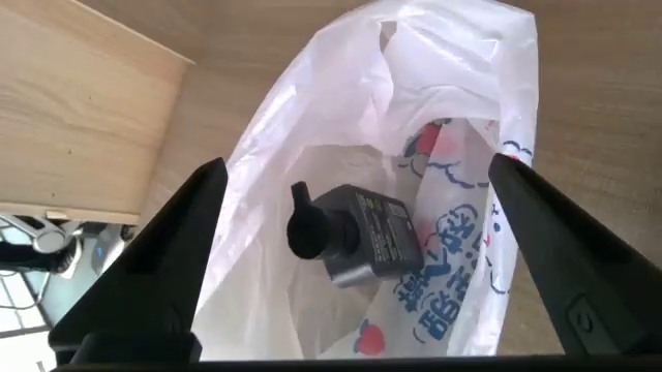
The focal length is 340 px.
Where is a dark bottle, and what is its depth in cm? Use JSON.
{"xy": [350, 228], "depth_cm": 20.1}
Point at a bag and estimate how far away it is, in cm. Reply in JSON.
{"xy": [403, 97], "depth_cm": 24.0}
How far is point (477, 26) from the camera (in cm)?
15.6
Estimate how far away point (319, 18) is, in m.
0.42
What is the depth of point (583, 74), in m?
0.24
